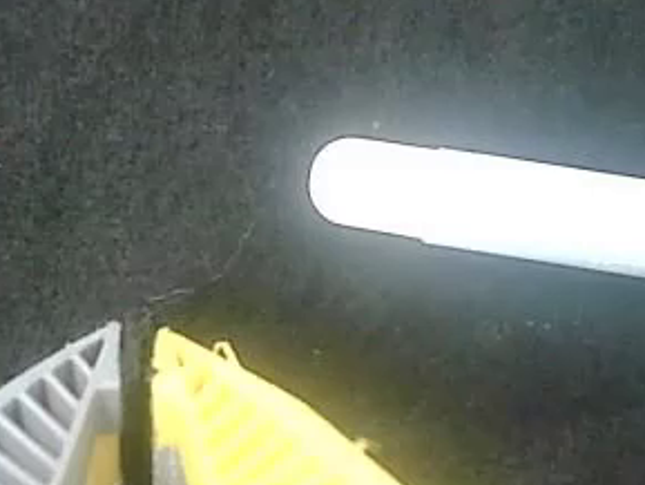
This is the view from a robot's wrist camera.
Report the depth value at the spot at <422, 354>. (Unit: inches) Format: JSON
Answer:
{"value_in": 5.7}
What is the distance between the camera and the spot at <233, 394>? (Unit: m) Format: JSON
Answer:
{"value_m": 0.119}
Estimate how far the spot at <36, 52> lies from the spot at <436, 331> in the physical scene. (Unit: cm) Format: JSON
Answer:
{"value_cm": 6.9}
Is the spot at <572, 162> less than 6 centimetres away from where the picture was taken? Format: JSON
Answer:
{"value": false}
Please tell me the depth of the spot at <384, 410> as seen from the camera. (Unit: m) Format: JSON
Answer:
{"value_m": 0.144}
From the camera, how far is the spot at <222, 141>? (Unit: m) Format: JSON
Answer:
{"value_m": 0.141}
